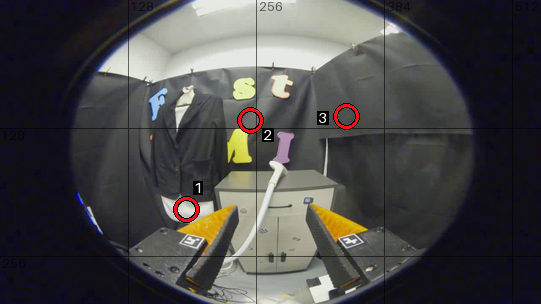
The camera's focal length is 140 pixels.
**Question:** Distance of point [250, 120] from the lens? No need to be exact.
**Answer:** 1063mm

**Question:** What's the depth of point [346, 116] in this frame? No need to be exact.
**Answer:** 763mm

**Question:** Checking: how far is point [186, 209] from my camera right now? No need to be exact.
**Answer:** 546mm

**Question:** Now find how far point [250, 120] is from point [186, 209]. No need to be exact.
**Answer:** 876mm

